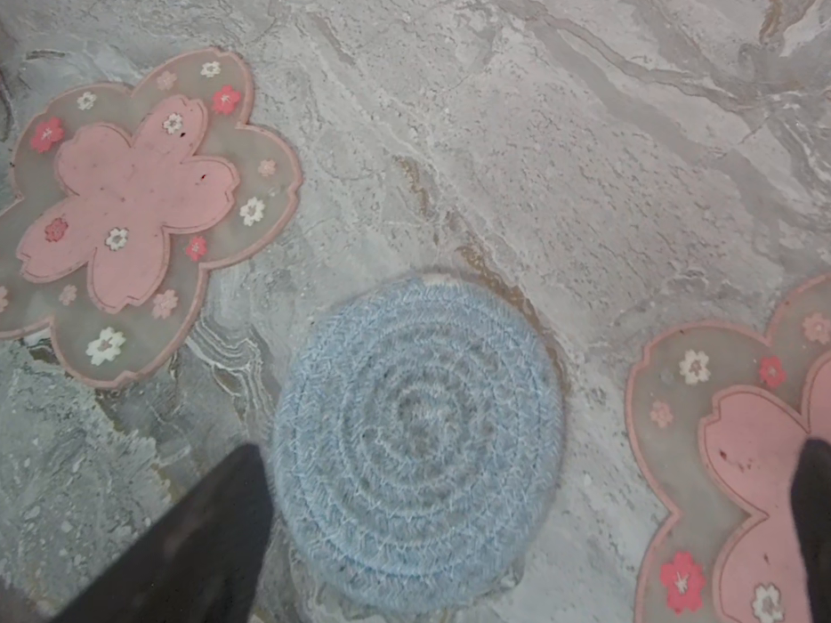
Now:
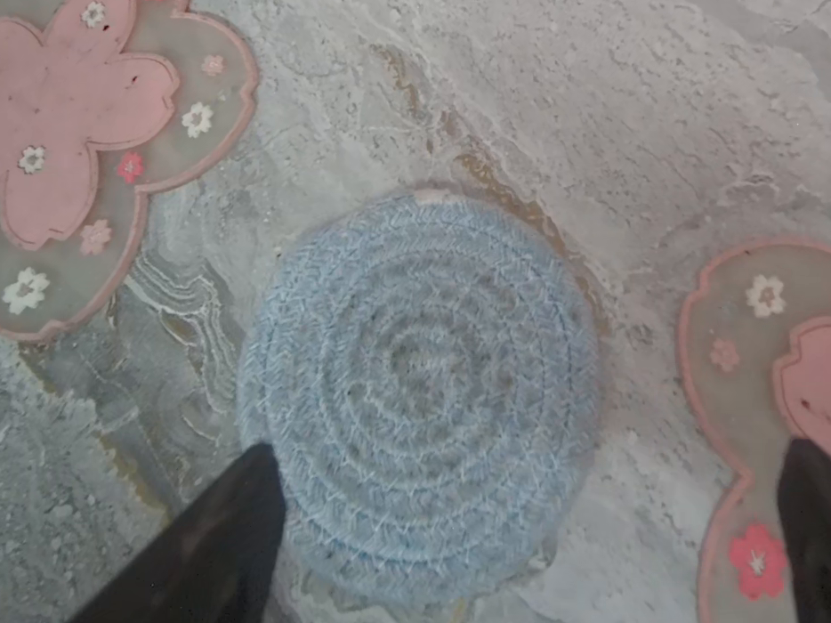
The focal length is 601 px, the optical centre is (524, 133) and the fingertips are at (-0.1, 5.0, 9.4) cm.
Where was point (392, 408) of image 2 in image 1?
[397, 449]
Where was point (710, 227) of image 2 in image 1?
[654, 311]
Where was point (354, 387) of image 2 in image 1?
[367, 431]
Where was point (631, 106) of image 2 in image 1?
[595, 212]
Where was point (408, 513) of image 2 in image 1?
[406, 535]
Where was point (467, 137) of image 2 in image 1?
[466, 232]
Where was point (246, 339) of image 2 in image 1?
[282, 391]
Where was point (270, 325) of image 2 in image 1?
[302, 379]
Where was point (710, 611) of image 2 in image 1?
out of view
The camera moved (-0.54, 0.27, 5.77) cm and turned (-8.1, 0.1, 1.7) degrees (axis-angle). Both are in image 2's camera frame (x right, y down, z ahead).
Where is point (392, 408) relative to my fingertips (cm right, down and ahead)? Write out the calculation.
Same point in image 1: (397, 449)
Lens distortion: small, but non-square pixels can throw off triangulation
Depth ≈ 17.9 cm
Right of the camera ≈ -4.0 cm
Down from the camera ≈ 7.7 cm
Offset = (right, down, depth) - fingertips = (-4.0, 7.7, 17.9) - (-0.1, 5.0, 9.4) = (-3.9, 2.7, 8.5) cm
Between the fingers? no
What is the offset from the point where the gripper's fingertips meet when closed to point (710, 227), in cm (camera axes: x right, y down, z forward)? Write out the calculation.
Same point in image 1: (654, 311)
Lens distortion: small
Corrected for the turn = (654, 311) rotated by (8.1, -0.1, -1.7) degrees = (653, 218)
Parallax in x = 653 - 710 = -57 px
Pixels from centre = 653 - 524 = 129 px
Depth = (focal length · move right - pixels from centre · move ahead) / parallax = (601 · (-0.54) - 129 · 5.77) / (-57) = (-324.54 - 744.33) / (-57) = -1068.87 / (-57) = 18.8 cm
Right of the camera ≈ 5.8 cm
Down from the camera ≈ 2.7 cm
Offset = (right, down, depth) - fingertips = (5.8, 2.7, 18.8) - (-0.1, 5.0, 9.4) = (5.9, -2.3, 9.4) cm
Between the fingers? no
